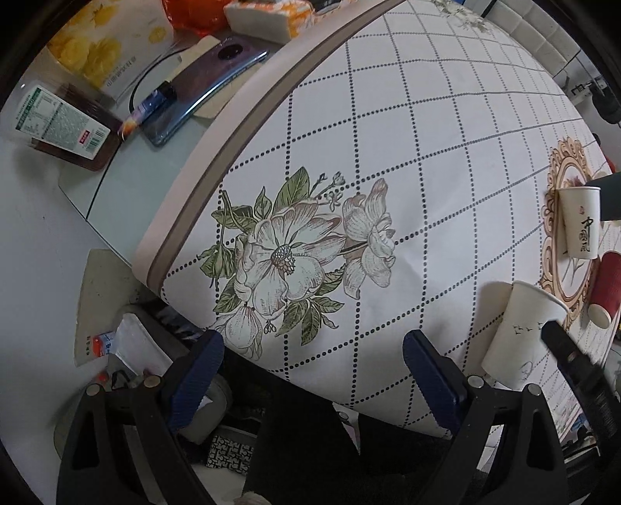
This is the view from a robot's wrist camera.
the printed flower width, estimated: 6.7 centimetres
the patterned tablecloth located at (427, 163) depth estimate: 17.9 centimetres
